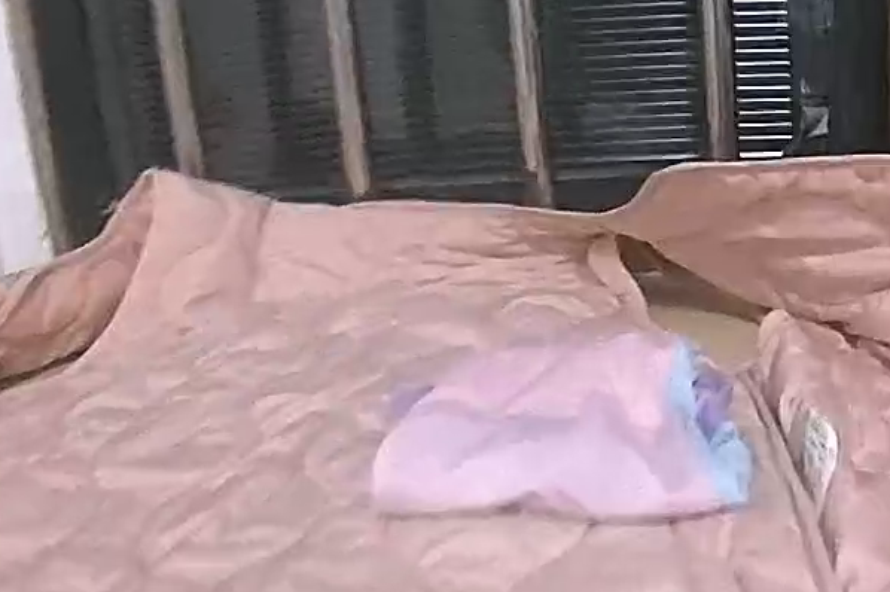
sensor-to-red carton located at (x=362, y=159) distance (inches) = Can't see any red carton
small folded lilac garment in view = True
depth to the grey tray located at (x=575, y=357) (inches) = Can't see any grey tray
